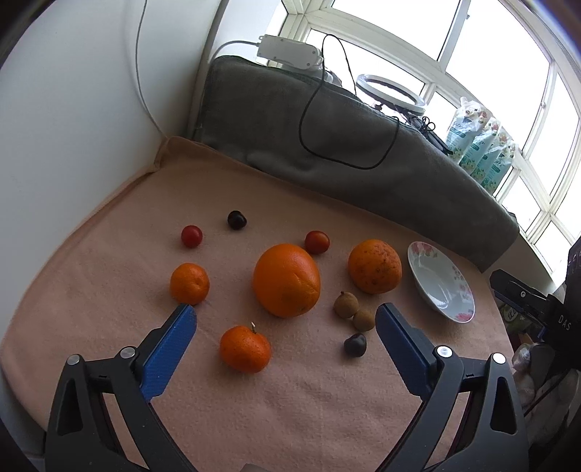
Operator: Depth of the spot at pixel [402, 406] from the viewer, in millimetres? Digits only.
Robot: 163
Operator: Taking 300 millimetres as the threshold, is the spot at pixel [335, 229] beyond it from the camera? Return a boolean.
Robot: true
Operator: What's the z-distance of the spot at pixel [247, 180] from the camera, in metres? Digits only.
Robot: 0.372
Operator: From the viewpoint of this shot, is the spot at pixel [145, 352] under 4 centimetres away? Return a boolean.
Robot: false
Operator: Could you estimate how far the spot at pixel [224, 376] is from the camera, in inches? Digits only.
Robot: 6.0
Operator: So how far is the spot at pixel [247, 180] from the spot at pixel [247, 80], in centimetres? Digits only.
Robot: 17.9
